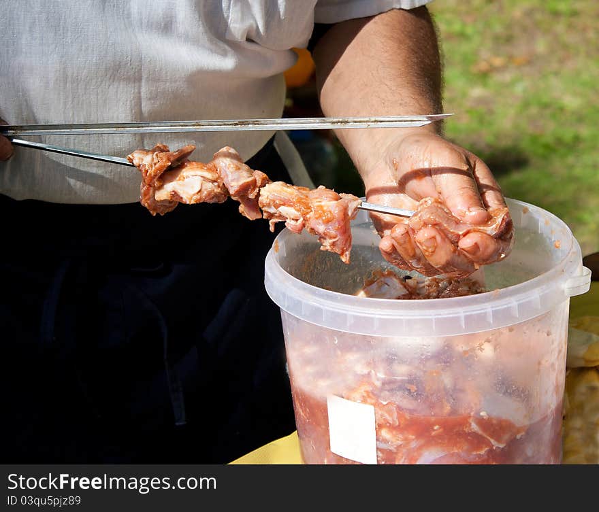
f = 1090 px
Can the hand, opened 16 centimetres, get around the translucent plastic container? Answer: no
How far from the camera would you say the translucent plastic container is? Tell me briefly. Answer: Estimated at 92.4 centimetres.
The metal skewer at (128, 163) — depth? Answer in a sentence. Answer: I'd estimate 101.9 centimetres.
